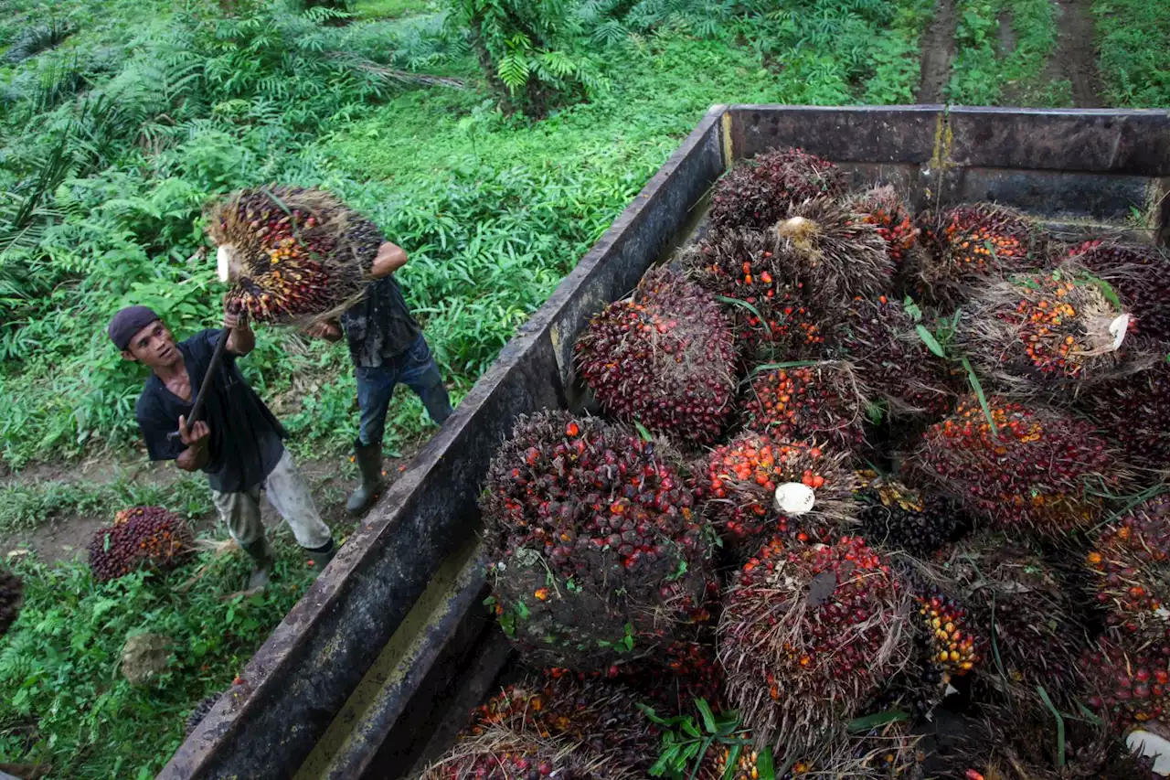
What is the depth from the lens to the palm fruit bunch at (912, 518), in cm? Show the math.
Opposite edges: (856, 494), (965, 531)
True size across the line of sight: about 36.7 cm
Size in pixels = sqrt((965 - 856)^2 + (531 - 494)^2) = 115 px
Focal length: about 780 px
Distance from the camera = focal length * true size / size in pixels = 780 * 36.7 / 115 = 248.9 cm
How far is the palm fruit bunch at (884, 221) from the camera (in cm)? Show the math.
Opposite edges: (848, 196), (902, 262)
True size across the line of sight: about 34.4 cm
Size in pixels = sqrt((902 - 848)^2 + (262 - 196)^2) = 85 px
Distance from the camera = focal length * true size / size in pixels = 780 * 34.4 / 85 = 315.7 cm
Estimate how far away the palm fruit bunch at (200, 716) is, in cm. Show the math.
Opposite edges: (221, 692), (184, 736)
True size across the line of sight: about 20.9 cm
Size in pixels = sqrt((221 - 184)^2 + (736 - 692)^2) = 57 px
Distance from the camera = focal length * true size / size in pixels = 780 * 20.9 / 57 = 286.0 cm
